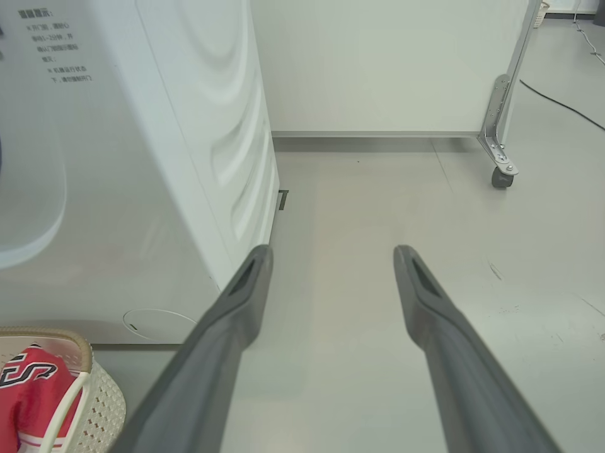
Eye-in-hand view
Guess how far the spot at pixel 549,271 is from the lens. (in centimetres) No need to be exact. Approximately 57 cm.
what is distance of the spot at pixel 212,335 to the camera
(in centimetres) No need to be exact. Close to 7 cm.
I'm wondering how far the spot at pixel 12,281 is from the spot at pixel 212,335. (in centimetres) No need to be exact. Roughly 47 cm.
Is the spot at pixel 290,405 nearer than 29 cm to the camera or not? No.
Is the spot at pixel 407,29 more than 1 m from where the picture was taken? No.
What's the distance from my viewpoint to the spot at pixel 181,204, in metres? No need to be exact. The spot at pixel 181,204 sits about 0.30 m away.
